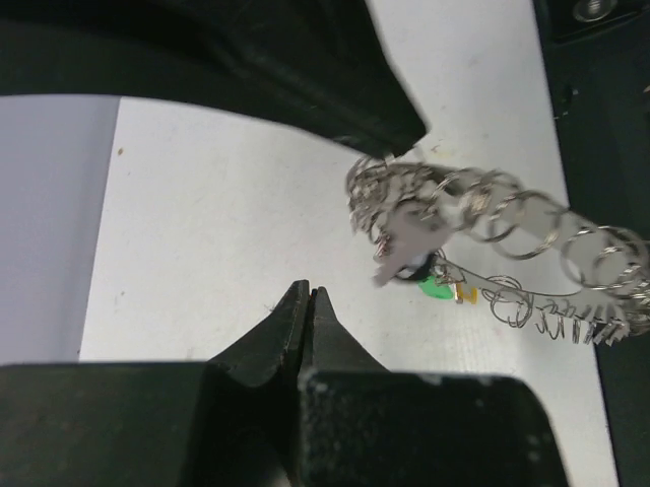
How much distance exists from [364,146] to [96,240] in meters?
0.697

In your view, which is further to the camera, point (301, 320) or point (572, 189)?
point (572, 189)

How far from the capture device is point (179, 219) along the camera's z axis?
589 millimetres

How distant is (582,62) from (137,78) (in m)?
0.396

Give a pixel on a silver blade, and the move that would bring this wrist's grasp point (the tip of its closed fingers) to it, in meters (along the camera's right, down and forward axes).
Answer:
[404, 244], offset (0.039, -0.019, 0.017)

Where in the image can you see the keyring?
(508,218)

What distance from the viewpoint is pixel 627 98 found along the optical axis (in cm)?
32.7

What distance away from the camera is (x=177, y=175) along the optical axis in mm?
616

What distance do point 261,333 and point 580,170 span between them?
34.2 cm

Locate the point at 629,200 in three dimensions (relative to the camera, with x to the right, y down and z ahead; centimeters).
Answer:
(24.0, -3.7, 31.0)

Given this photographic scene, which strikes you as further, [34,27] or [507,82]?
[507,82]

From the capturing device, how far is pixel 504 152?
0.369m

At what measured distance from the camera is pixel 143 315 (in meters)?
0.580

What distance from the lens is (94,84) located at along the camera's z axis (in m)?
0.092

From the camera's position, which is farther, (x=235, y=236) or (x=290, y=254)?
(x=235, y=236)

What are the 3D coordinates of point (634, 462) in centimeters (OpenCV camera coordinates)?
(21.5, 14.8, 27.4)

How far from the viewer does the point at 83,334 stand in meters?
0.648

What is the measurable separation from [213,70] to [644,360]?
341 millimetres

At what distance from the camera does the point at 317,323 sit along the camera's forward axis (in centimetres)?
10.3
